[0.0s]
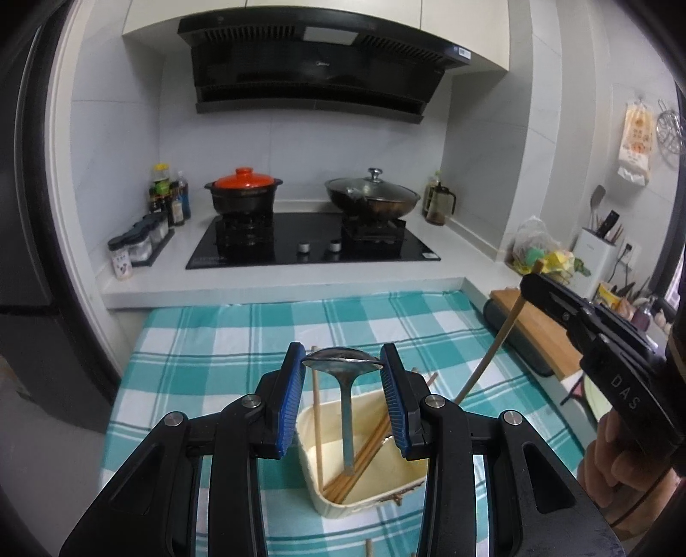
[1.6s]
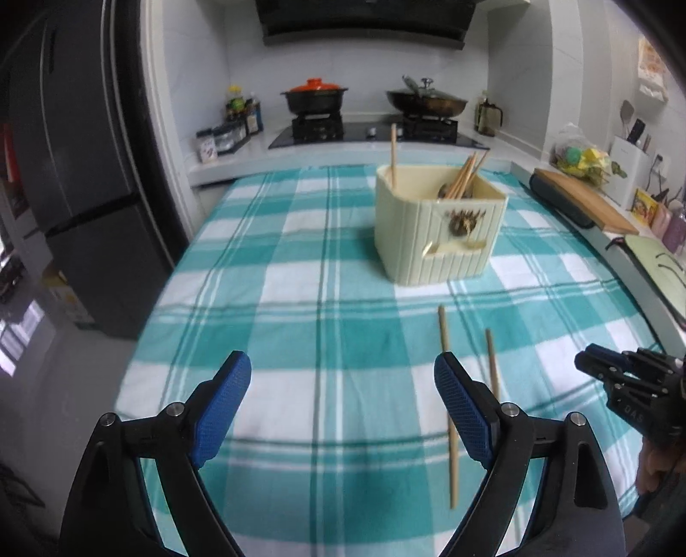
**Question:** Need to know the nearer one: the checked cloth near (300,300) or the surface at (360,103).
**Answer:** checked cloth near (300,300)

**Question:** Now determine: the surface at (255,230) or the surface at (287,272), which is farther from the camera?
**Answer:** surface at (255,230)

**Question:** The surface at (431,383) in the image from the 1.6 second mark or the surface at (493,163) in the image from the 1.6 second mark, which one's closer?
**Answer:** surface at (431,383) in the image from the 1.6 second mark

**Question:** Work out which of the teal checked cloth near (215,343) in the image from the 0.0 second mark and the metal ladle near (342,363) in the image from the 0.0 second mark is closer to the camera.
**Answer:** metal ladle

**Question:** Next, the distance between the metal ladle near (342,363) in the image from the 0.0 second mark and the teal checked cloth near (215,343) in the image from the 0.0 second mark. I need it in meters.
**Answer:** 0.463

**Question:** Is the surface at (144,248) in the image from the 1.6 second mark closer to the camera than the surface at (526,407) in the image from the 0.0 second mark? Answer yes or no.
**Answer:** no

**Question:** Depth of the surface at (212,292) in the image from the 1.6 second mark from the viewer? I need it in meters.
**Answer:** 0.343

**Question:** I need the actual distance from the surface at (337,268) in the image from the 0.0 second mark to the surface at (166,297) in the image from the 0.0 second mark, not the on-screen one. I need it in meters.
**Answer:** 0.434

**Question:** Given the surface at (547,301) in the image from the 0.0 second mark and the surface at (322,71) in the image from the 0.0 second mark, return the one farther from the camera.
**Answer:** surface at (322,71) in the image from the 0.0 second mark

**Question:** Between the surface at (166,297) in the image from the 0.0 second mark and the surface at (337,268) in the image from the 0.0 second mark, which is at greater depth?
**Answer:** surface at (337,268) in the image from the 0.0 second mark

